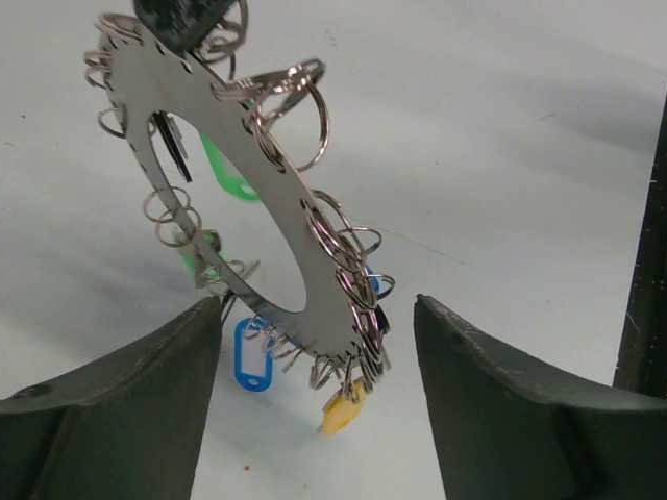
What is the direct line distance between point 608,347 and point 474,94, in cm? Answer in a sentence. The distance separating point 608,347 and point 474,94 is roughly 21.2 cm.
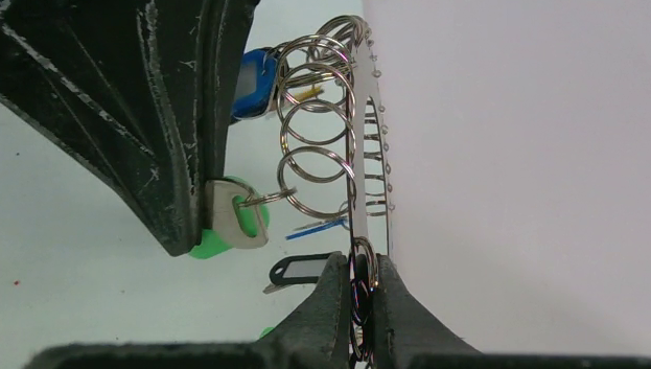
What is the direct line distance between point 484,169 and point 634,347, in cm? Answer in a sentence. The distance separating point 484,169 and point 634,347 is roughly 31.0 cm.
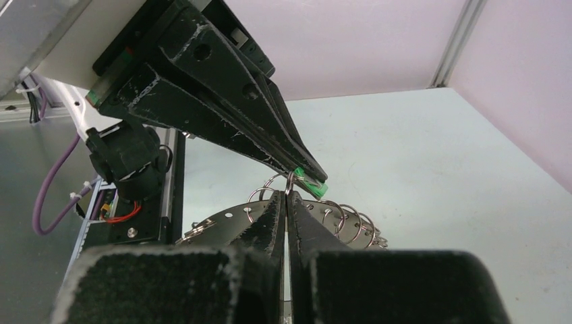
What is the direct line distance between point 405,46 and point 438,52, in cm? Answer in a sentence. The distance separating point 405,46 and point 438,52 is roughly 11.0 cm.
